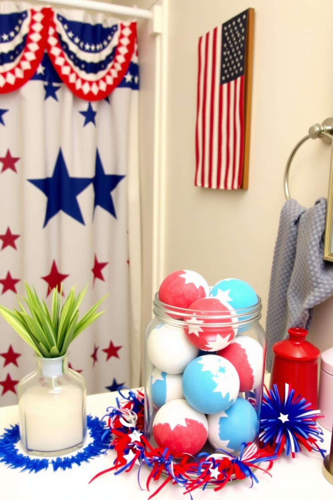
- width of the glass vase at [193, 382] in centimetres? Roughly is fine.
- Roughly 17 cm.
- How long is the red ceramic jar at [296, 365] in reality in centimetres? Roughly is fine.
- Roughly 14 cm.
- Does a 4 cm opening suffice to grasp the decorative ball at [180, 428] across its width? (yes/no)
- No.
